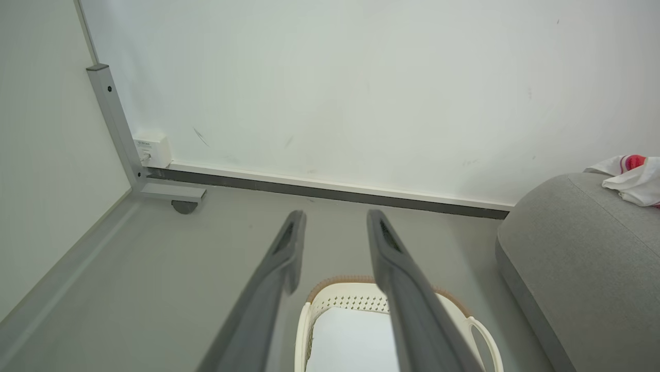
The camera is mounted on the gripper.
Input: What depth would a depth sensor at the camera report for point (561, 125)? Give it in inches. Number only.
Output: 28.0
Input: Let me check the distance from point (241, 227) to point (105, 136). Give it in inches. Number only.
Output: 15.1
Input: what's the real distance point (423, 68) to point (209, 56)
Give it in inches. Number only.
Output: 21.3
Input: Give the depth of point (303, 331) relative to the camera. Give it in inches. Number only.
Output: 14.1
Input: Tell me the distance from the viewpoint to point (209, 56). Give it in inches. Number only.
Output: 24.5
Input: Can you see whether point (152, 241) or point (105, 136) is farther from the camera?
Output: point (152, 241)
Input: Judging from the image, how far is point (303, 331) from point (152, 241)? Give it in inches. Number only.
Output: 20.5
